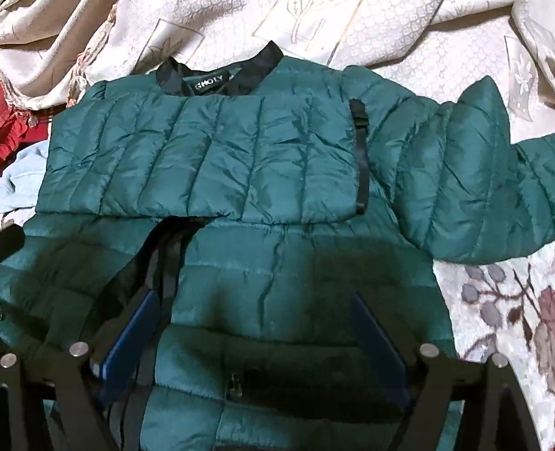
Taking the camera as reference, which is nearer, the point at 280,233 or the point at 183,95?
the point at 280,233

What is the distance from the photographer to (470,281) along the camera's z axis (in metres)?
0.208

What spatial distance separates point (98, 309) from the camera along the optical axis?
6.20 inches

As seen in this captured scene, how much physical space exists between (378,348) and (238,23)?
0.413 metres

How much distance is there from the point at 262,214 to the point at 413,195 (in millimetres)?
127

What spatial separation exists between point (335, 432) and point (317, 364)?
4.4cm

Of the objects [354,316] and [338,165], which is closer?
[354,316]

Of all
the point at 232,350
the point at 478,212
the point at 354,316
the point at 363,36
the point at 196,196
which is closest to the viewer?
the point at 354,316

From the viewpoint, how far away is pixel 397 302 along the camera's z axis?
17.1 cm

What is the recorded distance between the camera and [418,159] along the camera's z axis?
0.204 metres

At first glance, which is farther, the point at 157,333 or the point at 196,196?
the point at 196,196

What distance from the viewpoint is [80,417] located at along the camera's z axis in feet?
0.131

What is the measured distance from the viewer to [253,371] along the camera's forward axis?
14.3 cm

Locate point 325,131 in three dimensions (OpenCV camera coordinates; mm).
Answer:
(45, -86, 241)

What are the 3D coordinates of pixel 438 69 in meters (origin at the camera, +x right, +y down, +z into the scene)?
(0.237, -0.217, 0.299)

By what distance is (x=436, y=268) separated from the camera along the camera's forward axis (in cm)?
21.9

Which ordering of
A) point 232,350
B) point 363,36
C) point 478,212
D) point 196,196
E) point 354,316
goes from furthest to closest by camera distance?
point 363,36
point 196,196
point 478,212
point 232,350
point 354,316

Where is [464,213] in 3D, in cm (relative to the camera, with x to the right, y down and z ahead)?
(14.6, -0.8, 17.8)

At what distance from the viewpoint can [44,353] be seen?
0.450ft

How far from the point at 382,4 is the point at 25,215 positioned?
0.585 metres

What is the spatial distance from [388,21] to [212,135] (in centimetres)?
26.7

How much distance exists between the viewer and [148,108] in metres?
0.270

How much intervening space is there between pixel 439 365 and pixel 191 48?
0.437m
